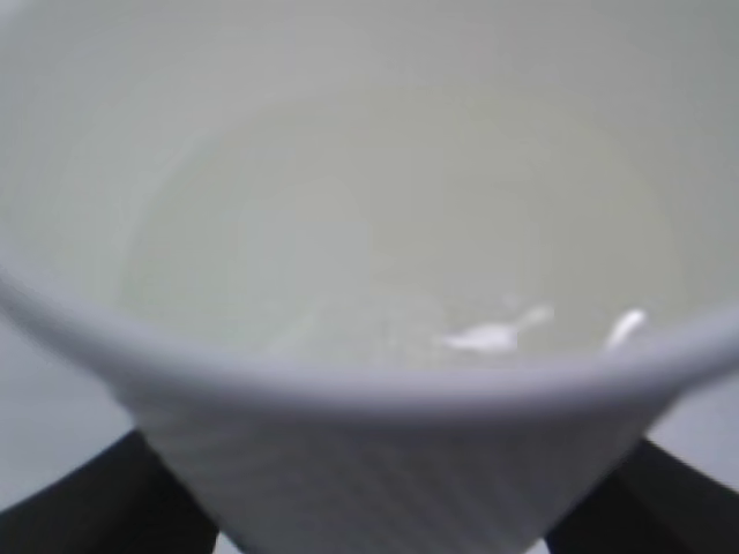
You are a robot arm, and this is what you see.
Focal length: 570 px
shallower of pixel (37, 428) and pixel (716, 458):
Pixel (716, 458)
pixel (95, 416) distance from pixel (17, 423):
4.8 cm
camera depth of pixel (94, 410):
35.8 cm
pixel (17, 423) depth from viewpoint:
35.5 cm
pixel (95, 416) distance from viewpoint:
35.5 cm
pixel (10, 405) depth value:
36.5 cm
